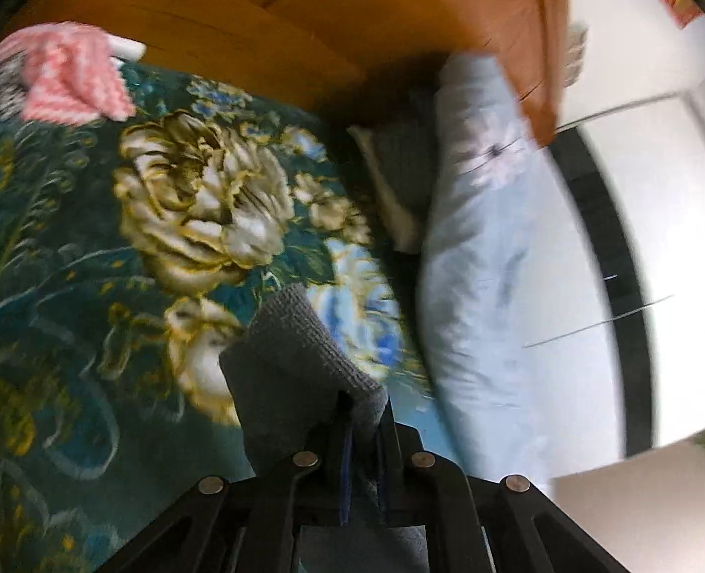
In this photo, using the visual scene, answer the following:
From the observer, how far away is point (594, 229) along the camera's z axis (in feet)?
3.799

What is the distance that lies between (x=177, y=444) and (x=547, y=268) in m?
1.582

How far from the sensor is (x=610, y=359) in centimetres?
117.3

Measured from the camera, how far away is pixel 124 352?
0.165 m

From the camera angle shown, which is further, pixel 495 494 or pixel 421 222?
pixel 421 222

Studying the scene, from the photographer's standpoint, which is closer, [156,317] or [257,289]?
[156,317]

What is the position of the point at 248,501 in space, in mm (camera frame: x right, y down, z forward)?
(-27, 54, 62)

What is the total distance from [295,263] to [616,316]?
64.05 inches

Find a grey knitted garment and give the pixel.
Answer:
(294, 366)

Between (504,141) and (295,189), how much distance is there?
31.9cm

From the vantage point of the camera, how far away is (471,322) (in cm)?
45.7

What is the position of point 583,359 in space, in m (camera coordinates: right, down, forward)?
(1.214, 0.349, 1.251)

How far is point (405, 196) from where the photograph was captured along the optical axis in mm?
496

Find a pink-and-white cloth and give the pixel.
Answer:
(70, 77)

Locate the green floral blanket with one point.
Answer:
(80, 267)

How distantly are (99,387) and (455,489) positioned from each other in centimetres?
20.7

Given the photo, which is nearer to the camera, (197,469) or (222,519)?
(222,519)

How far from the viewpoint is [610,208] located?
1093mm

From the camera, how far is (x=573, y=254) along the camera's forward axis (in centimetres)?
123.1

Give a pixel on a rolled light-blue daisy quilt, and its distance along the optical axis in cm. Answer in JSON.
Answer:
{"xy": [484, 267], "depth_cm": 44.4}

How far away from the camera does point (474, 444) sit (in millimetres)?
456

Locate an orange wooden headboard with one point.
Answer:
[304, 18]
